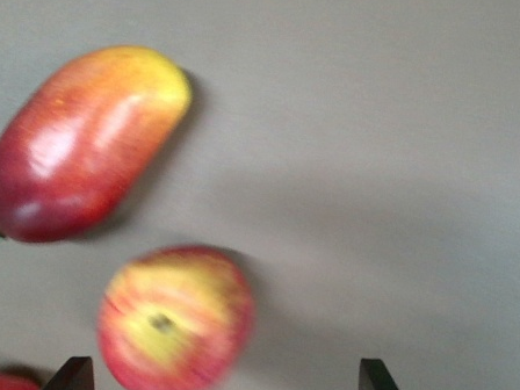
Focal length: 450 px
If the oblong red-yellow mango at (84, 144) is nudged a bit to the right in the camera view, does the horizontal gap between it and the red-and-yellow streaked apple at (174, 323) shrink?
Yes.
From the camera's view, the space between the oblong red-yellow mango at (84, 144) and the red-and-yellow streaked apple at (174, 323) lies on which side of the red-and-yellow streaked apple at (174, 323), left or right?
Left.
